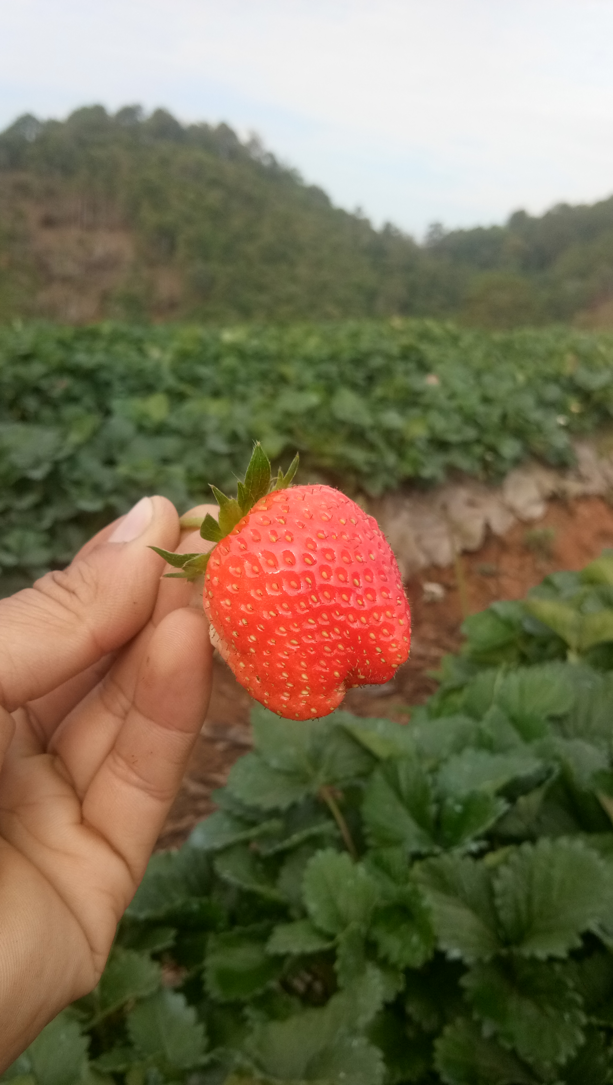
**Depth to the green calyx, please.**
9.1 inches

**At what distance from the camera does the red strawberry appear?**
8.7 inches

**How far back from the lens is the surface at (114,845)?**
10.5 inches

